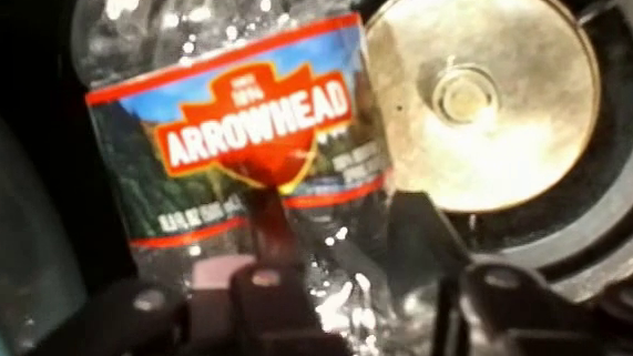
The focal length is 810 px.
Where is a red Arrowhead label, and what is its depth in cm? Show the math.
Location: (248, 132)
Endpoints: (246, 181), (262, 63)
Span in pixels = sqrt((262 - 246)**2 + (181 - 63)**2) = 119 px
Actual span ~ 2.5 cm
Distance from the camera = focal length * actual span / span in pixels = 810 * 2.5 / 119 = 17.0 cm
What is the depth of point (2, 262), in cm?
16.2
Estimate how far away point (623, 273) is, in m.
0.212
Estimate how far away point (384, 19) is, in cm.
21.9
